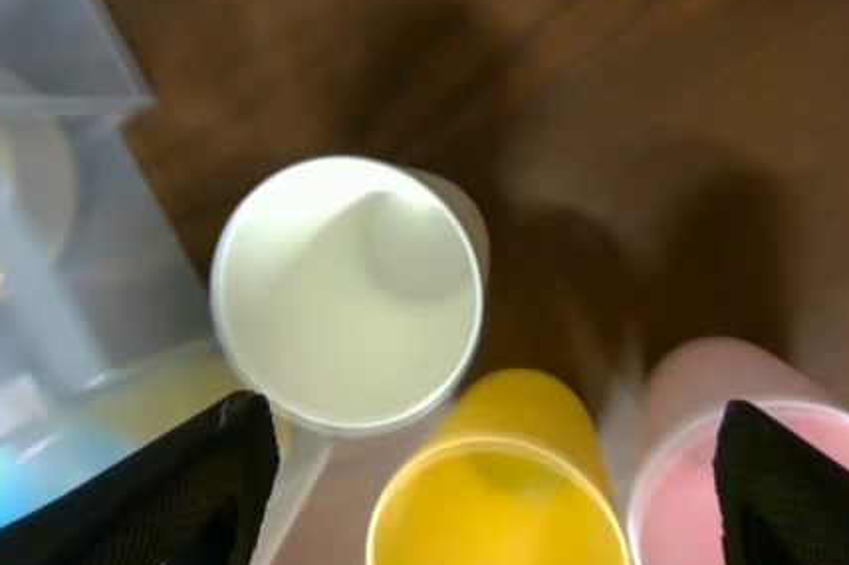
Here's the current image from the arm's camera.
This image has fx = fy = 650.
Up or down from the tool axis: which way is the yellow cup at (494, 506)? In the gripper frame, the vertical direction toward the yellow cup at (494, 506) is down.
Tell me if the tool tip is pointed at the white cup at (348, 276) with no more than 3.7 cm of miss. No.
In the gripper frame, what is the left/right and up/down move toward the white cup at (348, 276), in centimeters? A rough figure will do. The alignment correction needed for the white cup at (348, 276) in the gripper frame is 5 cm to the left and 5 cm down.
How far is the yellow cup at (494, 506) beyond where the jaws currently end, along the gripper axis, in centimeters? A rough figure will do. The gripper's remaining advance to be level with the yellow cup at (494, 506) is 11 cm.
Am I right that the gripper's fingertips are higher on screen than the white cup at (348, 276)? No.
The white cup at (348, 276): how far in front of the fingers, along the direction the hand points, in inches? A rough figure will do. Projected onto the approach axis, the distance from the fingertips to the white cup at (348, 276) comes to 5 in.
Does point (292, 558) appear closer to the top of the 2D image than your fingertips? No.
